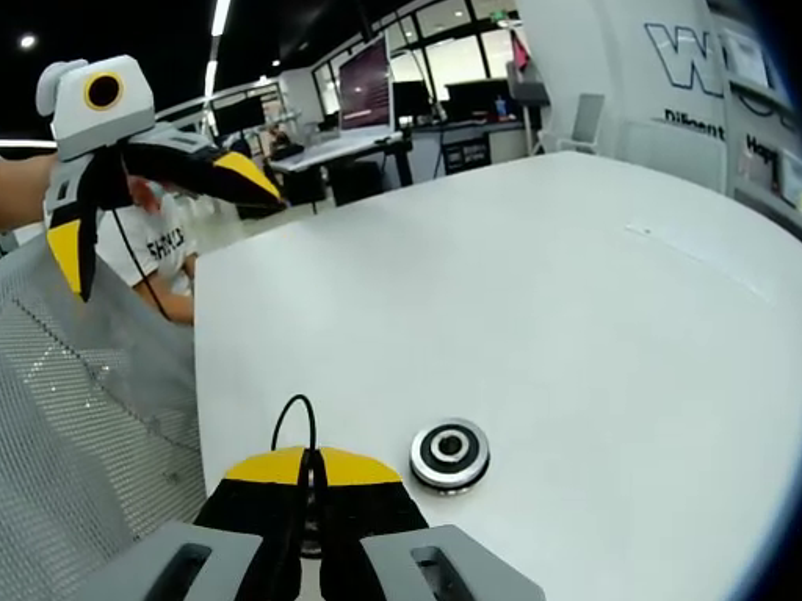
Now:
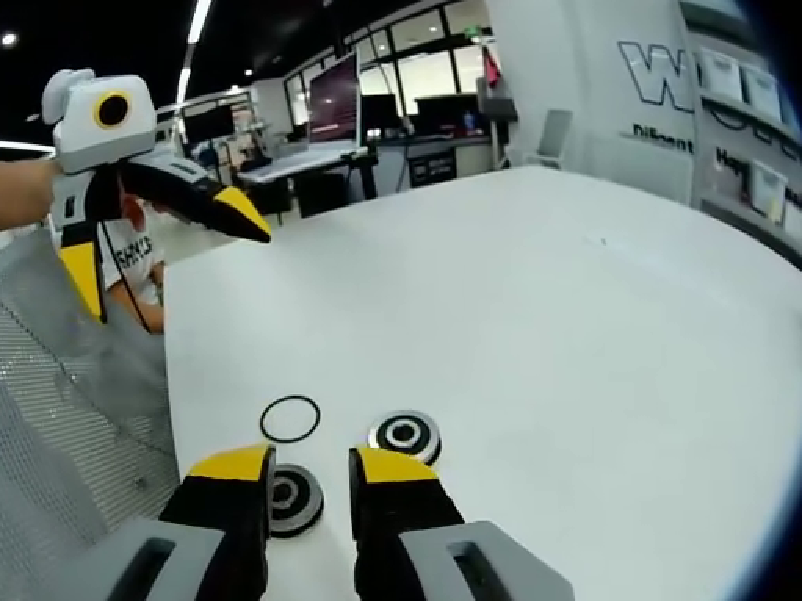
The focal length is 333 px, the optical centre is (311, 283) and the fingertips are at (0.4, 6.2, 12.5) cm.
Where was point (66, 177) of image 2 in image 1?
[64, 163]
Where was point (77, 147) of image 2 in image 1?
[72, 132]
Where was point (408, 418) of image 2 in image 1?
[455, 428]
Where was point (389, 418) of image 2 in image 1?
[435, 428]
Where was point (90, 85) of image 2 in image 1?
[79, 70]
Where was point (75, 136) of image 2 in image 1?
[68, 121]
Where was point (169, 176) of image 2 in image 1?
[169, 149]
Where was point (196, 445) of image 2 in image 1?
[226, 448]
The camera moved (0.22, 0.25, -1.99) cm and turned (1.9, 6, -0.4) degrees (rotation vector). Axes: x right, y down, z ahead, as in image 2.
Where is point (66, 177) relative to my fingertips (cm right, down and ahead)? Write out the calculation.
In image 1: (64, 163)
Lens distortion: too large to triangulate
Depth by eye ~ 18.3 cm
Right of the camera ~ -17.7 cm
Down from the camera ~ -7.7 cm
Offset = (right, down, depth) - fingertips = (-17.7, -7.7, 18.3) - (0.4, 6.2, 12.5) = (-18.1, -13.9, 5.8) cm
Would closing now pinch that exact spot? no
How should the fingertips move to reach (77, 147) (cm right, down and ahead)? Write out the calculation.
In image 1: (72, 132)
Lens distortion: too large to triangulate
Depth by eye ~ 17.3 cm
Right of the camera ~ -16.1 cm
Down from the camera ~ -9.4 cm
Offset = (right, down, depth) - fingertips = (-16.1, -9.4, 17.3) - (0.4, 6.2, 12.5) = (-16.5, -15.6, 4.8) cm
Would closing now pinch that exact spot? no
